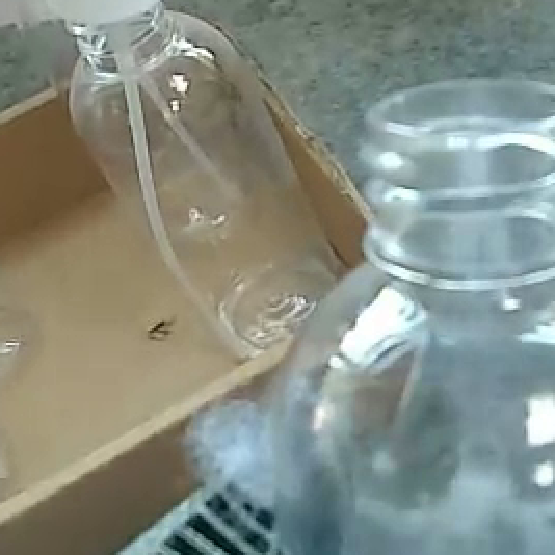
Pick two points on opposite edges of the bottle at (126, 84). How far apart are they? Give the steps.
Real span ≈ 3.6 cm
Edges: (73, 115), (218, 33)
Span in pixels = √((218 − 73)² + (115 − 33)²) = 167 px
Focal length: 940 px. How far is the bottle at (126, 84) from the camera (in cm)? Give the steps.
Depth = focal length × real span ÷ span in pixels = 940 × 3.6 ÷ 167 = 20.3 cm
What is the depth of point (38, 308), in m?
0.296
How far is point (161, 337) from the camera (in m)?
0.274
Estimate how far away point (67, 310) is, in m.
0.292
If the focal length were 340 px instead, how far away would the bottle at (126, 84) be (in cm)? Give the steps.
Depth = focal length × real span ÷ span in pixels = 340 × 3.6 ÷ 167 = 7.3 cm
